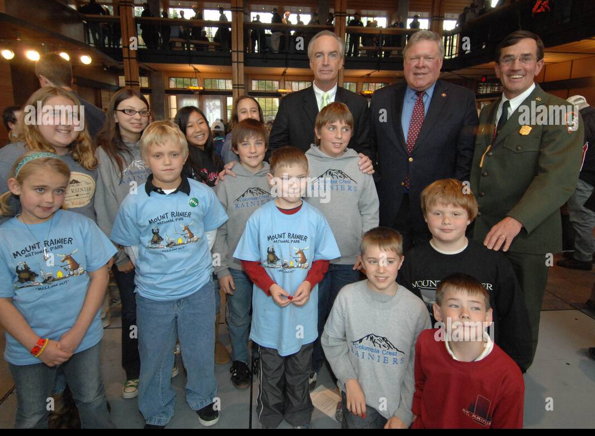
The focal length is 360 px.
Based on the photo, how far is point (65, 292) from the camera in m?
1.77

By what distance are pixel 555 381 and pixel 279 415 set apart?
2.03m

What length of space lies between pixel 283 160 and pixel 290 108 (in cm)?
100

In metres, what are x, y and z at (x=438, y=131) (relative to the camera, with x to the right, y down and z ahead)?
(1.00, -0.62, 2.58)

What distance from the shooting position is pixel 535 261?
2262 millimetres

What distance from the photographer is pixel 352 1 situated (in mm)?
18377

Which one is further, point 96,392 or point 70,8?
point 70,8

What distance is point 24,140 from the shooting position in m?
2.02

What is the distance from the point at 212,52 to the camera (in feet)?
43.3

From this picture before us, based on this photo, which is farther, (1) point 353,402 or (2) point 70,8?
(2) point 70,8

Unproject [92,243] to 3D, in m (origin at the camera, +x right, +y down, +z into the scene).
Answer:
(-1.04, 0.13, 1.86)

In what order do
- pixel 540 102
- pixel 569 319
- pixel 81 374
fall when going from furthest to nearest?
pixel 569 319
pixel 540 102
pixel 81 374

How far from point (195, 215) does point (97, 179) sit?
2.33ft

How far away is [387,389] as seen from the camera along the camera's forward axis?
6.11 feet

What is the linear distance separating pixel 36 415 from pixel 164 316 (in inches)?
27.3

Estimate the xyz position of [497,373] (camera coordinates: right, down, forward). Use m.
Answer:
(0.83, 0.64, 1.51)

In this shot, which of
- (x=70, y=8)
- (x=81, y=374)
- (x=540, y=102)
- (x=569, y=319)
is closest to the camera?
(x=81, y=374)

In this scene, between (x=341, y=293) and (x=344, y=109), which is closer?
(x=341, y=293)

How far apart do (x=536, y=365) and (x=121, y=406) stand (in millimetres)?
3019

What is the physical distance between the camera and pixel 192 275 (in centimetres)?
210

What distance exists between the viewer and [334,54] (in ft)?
8.65

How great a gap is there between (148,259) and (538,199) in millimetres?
2269

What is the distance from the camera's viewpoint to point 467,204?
1.94 m
